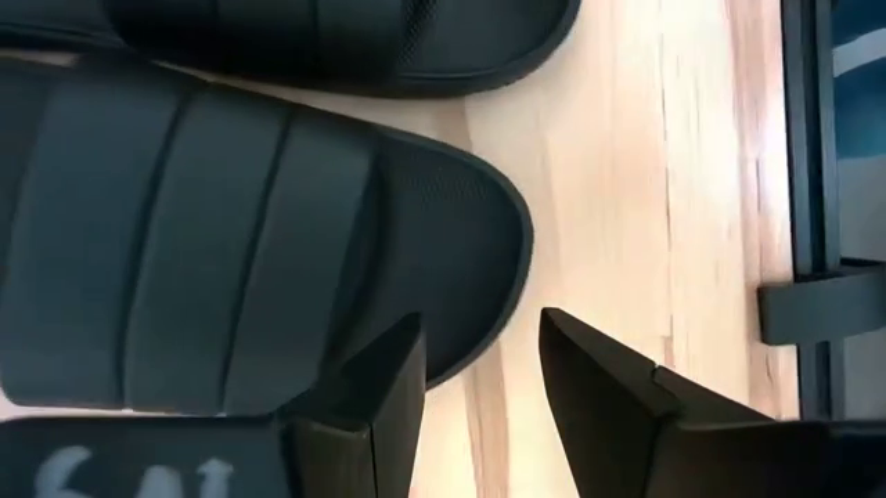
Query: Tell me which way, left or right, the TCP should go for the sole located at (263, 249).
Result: Left.
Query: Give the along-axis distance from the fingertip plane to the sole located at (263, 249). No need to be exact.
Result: 3 cm.
